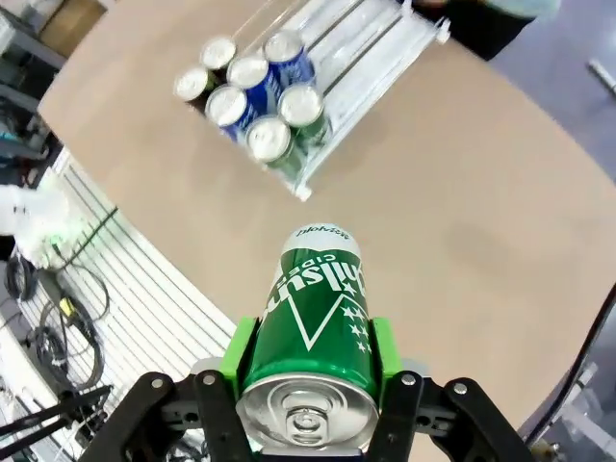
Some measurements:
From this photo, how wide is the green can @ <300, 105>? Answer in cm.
Looks like 5 cm.
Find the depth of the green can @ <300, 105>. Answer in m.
I'd estimate 0.37 m.
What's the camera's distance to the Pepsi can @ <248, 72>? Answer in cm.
Estimated at 38 cm.
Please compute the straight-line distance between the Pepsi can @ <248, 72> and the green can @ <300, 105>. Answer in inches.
About 3 in.
